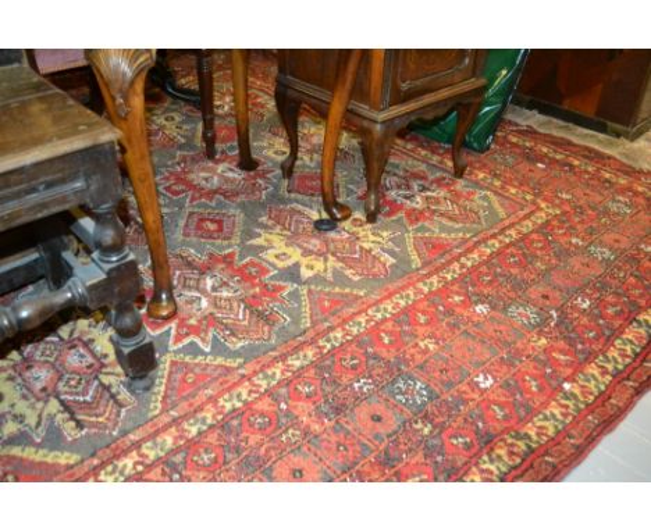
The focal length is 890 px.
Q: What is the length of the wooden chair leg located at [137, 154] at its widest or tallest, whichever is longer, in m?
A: 0.42
